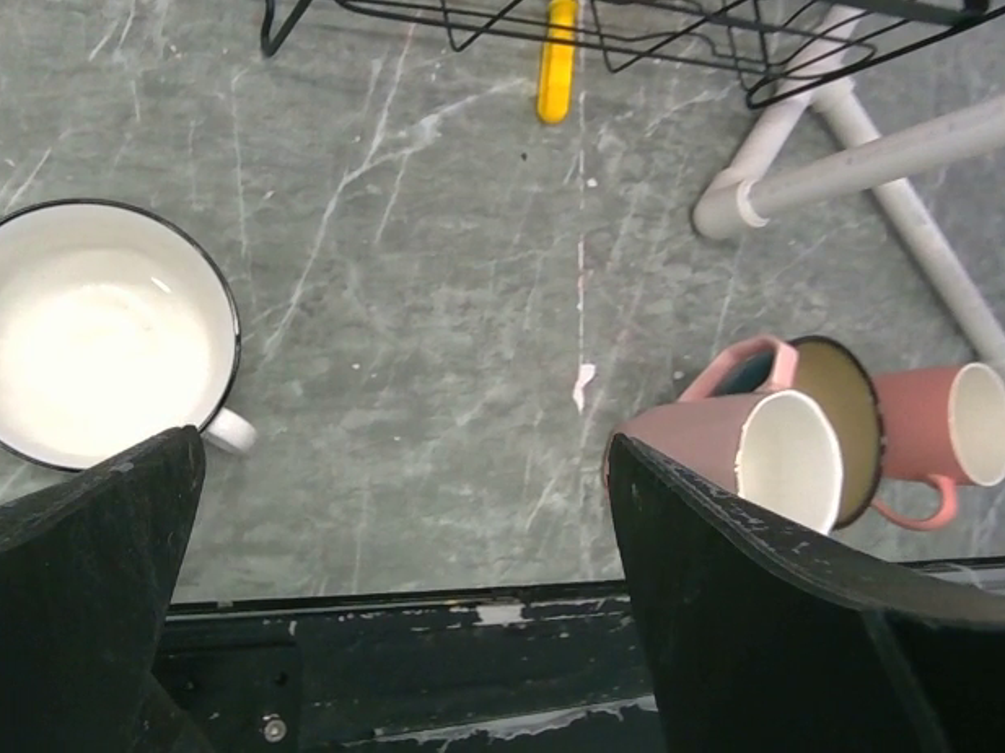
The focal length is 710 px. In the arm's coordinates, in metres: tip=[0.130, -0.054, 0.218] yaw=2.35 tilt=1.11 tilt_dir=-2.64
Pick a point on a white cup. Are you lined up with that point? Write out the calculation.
White cup: at (87, 313)
Spot straight below the gripper: (203, 459)
Gap right in the picture ≈ -0.056 m
Gap up in the picture ≈ 0.062 m
Picture right, in the arm's axes = (cos(yaw), sin(yaw)) = (cos(2.35), sin(2.35)) = (-0.703, 0.711)
Picture up, in the arm's axes = (-sin(yaw), cos(yaw)) = (-0.711, -0.703)
Move = gap right * picture right + gap up * picture up = -0.056 * (-0.703, 0.711) + 0.062 * (-0.711, -0.703) = (-0.005, -0.083) m
New position = tip + move = (0.130, -0.054) + (-0.005, -0.083) = (0.125, -0.137) m
Distance to move = sqrt((-0.005)^2 + (-0.083)^2) = 0.083 m
Lined up (within 0.02 m)? 0.083 >= 0.02, so no
